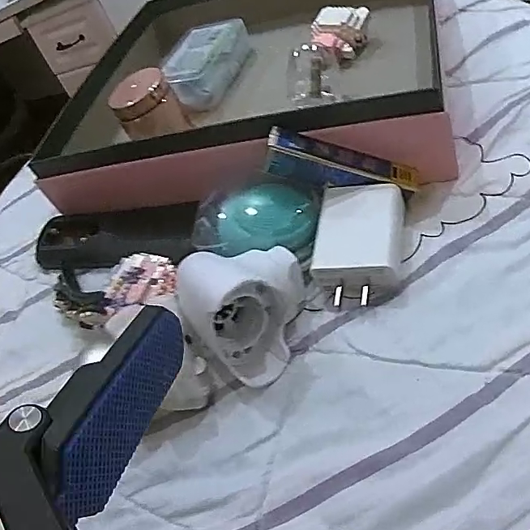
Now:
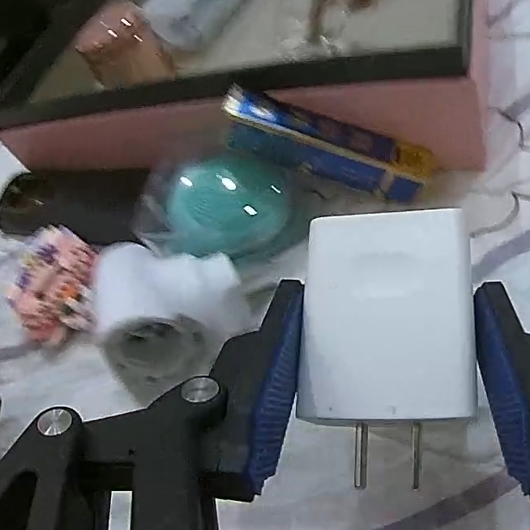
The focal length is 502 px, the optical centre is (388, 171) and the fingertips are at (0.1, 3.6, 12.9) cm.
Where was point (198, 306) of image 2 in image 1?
[276, 280]
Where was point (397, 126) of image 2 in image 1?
[392, 152]
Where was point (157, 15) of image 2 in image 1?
[172, 79]
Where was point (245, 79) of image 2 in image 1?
[276, 123]
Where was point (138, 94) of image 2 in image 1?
[172, 141]
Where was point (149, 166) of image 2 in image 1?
[184, 200]
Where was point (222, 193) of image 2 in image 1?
[265, 208]
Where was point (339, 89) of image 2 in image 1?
[348, 127]
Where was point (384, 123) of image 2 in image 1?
[383, 150]
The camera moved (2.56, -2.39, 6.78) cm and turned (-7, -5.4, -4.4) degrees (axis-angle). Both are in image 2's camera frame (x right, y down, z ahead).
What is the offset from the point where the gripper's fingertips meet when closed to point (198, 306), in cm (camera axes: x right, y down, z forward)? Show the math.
Same point in image 1: (276, 280)
Lens distortion: too large to triangulate
Depth by eye ≈ 14.8 cm
Right of the camera ≈ -6.1 cm
Down from the camera ≈ 4.3 cm
From the fingertips = (right, down, depth) − fingertips = (-6.1, 4.3, 14.8) − (0.1, 3.6, 12.9) = (-6.2, 0.7, 1.9) cm
If I closed now, would that point be between the fingertips? no
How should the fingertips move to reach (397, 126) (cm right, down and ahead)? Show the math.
Same point in image 1: (392, 152)
Lens distortion: small
Without the rotation = (392, 152) rotated by (7, 5.4, 4.4) degrees = (444, 92)
Parallax in x = 444 − 397 = 47 px
Pixels from centre = 444 − 388 = 56 px
Depth = (focal length × move right − pixels from centre × move ahead) / parallax = (502 × 2.56 − 56 × 6.78) / 47 = (1285.12 − 379.68) / 47 = 905.44 / 47 = 19.3 cm
Right of the camera = (x − centre x) × depth / focal length = (397 − 388) × 19.3 / 502 = 0.3 cm
Down from the camera = (y − centre y) × depth / focal length = (126 − 171) × 19.3 / 502 = -1.7 cm
From the fingertips = (right, down, depth) − fingertips = (0.3, -1.7, 19.3) − (0.1, 3.6, 12.9) = (0.2, -5.3, 6.4) cm
If I closed now, would that point be between the fingertips? no
